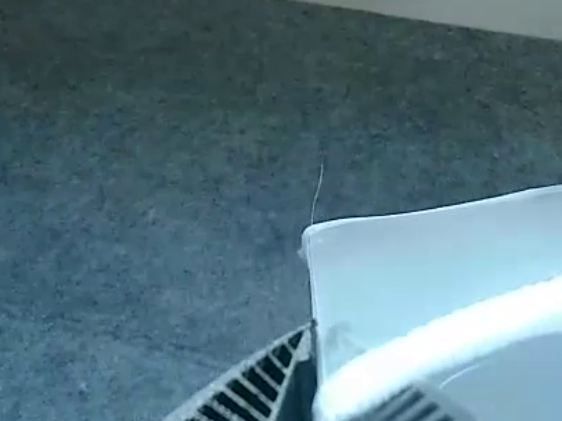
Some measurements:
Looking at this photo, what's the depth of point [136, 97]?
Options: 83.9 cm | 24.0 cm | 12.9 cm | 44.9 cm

44.9 cm

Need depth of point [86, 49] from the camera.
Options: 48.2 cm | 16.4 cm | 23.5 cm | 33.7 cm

48.2 cm

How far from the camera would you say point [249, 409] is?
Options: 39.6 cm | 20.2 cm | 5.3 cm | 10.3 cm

10.3 cm

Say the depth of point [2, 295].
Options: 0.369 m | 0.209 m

0.369 m

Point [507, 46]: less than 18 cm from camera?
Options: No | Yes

No

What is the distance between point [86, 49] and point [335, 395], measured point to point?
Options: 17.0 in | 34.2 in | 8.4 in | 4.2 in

17.0 in

